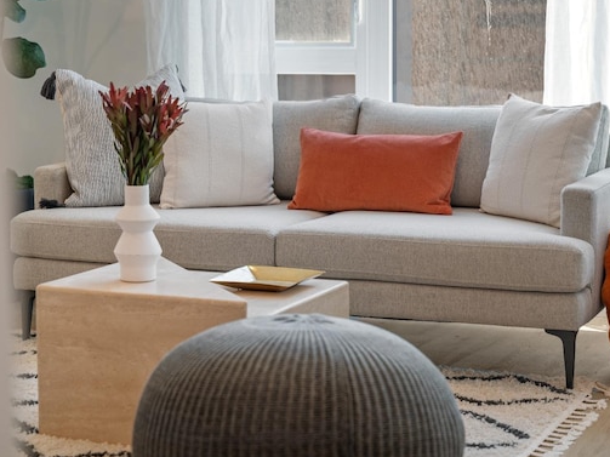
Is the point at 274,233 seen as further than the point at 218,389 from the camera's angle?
Yes

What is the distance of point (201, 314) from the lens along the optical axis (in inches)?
99.5

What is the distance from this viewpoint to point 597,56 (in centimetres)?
426

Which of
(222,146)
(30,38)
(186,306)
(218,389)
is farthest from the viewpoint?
(30,38)

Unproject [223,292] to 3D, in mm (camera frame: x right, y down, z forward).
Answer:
(-198, 156, 2607)

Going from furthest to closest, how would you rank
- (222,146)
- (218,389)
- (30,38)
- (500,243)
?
(30,38) > (222,146) > (500,243) > (218,389)

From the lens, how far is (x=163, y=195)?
160 inches

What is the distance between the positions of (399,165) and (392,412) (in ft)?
7.09

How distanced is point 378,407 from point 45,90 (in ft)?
8.99

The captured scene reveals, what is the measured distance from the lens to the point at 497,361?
3586 mm

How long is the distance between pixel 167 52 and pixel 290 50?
1.88 ft

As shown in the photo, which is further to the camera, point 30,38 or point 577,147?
point 30,38

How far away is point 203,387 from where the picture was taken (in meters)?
1.78

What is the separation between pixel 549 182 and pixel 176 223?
4.20 feet

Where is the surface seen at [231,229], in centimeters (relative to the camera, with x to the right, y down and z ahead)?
(-25, 0, 364)

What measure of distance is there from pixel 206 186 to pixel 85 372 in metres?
1.47

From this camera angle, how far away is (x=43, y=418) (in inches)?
109

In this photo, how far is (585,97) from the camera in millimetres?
4282

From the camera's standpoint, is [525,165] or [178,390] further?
[525,165]

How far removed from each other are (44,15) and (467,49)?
216cm

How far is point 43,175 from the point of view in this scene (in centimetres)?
407

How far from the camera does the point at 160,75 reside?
4.32 meters

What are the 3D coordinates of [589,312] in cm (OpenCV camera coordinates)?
(88, 26, 332)
